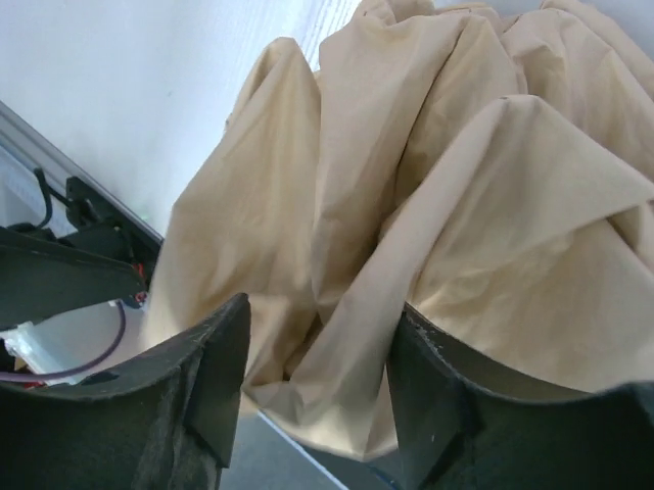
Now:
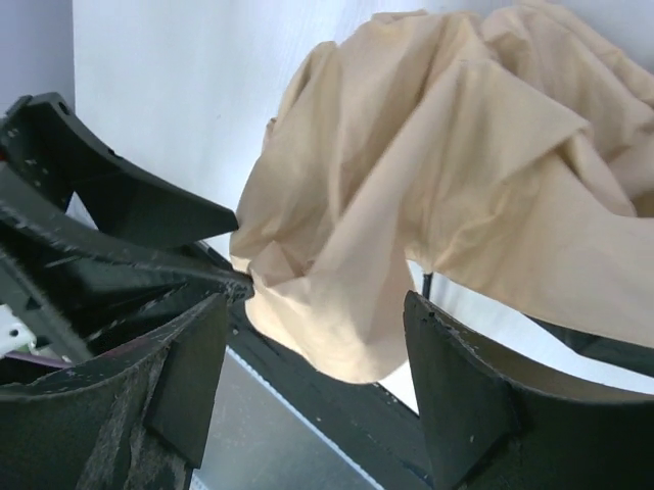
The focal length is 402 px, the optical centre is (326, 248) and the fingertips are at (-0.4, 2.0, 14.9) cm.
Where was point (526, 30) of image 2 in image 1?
[562, 43]
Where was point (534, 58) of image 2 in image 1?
[567, 81]
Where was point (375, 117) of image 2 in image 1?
[369, 150]
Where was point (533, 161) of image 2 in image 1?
[580, 227]
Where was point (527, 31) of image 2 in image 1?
[563, 44]
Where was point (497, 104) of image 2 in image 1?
[543, 154]
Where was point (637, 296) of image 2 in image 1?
out of view
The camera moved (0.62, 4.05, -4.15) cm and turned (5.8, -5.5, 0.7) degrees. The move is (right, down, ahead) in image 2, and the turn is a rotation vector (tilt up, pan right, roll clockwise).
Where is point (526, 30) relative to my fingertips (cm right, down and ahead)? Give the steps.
Match in image 1: (562, 43)
Lens distortion: small
Corrected for the turn = (562, 43) rotated by (-5.8, 5.5, -0.7) degrees = (602, 78)
Shift in x = 602 − 526 = 76 px
Pixels from centre = 602 − 326 = 276 px
Depth = (focal length × move right − pixels from centre × move ahead) / shift = (402 × 0.62 − 276 × (-4.15)) / 76 = (249.24 − (-1145.4)) / 76 = 1394.64 / 76 = 18.4 cm
Right of the camera ≈ 9.3 cm
Down from the camera ≈ -10.2 cm
Offset = (right, down, depth) − fingertips = (9.3, -10.2, 18.4) − (-0.4, 2.0, 14.9) = (9.7, -12.2, 3.5) cm
Is that point where the fingertips would close? no
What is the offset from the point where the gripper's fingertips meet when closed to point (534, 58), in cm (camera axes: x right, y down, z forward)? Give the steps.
Match in image 1: (567, 81)
Lens distortion: small
Corrected for the turn = (567, 81) rotated by (-5.8, 5.5, -0.7) degrees = (610, 115)
Shift in x = 610 − 534 = 76 px
Pixels from centre = 610 − 326 = 284 px
Depth = (focal length × move right − pixels from centre × move ahead) / shift = (402 × 0.62 − 284 × (-4.15)) / 76 = (249.24 − (-1178.6)) / 76 = 1427.84 / 76 = 18.8 cm
Right of the camera ≈ 9.9 cm
Down from the camera ≈ -9.0 cm
Offset = (right, down, depth) − fingertips = (9.9, -9.0, 18.8) − (-0.4, 2.0, 14.9) = (10.3, -11.0, 3.9) cm
Is that point where the fingertips would close? no
